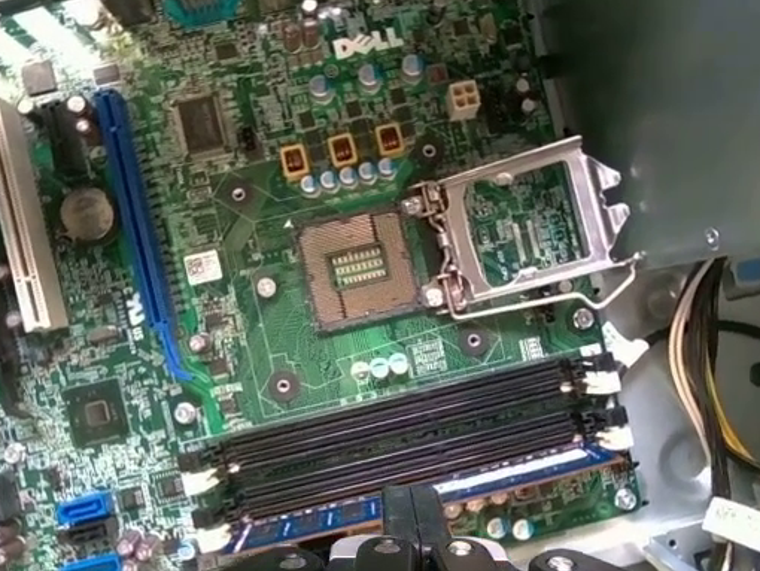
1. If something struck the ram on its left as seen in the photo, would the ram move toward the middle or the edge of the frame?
The edge.
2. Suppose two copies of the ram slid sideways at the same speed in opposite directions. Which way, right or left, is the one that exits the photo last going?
Left.
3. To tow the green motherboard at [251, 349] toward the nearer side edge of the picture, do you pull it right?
No.
